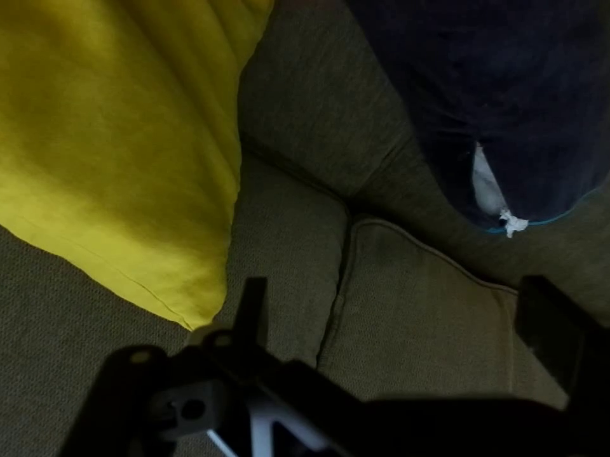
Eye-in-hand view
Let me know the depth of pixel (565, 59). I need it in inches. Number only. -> 13.8
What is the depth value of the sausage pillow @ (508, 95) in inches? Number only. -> 14.3
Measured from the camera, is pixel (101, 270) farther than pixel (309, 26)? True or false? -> false
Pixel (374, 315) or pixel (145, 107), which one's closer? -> pixel (145, 107)
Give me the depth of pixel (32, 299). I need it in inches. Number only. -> 15.2
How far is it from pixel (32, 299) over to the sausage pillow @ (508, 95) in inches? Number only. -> 16.4
